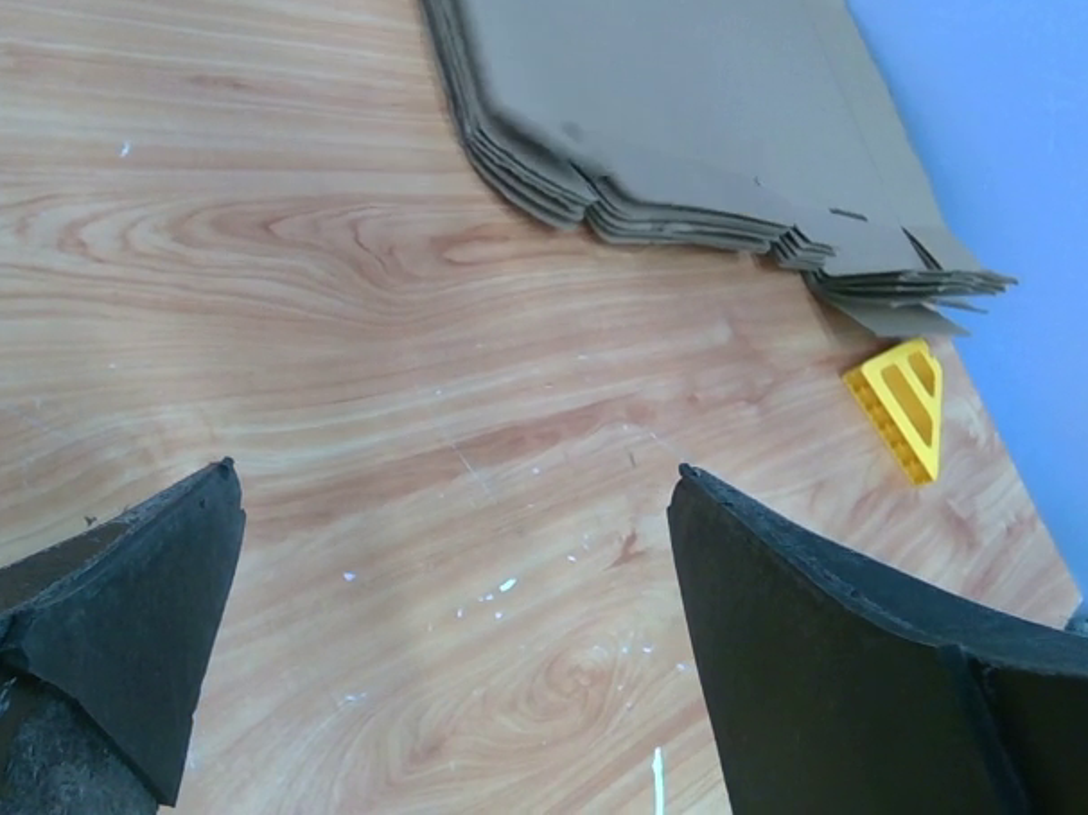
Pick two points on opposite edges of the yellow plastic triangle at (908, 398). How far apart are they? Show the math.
Actual size: about 8.1 cm
Opposite edges: (880, 355), (940, 448)
Size in pixels = sqrt((940 - 880)^2 + (448 - 355)^2) = 111 px
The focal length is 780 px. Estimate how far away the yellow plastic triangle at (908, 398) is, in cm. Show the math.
Depth = focal length * actual size / size in pixels = 780 * 8.1 / 111 = 56.9 cm
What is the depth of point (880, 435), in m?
0.542
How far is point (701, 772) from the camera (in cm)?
33.2
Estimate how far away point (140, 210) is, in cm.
27.6
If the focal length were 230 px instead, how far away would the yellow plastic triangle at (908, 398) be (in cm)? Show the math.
Depth = focal length * actual size / size in pixels = 230 * 8.1 / 111 = 16.8 cm
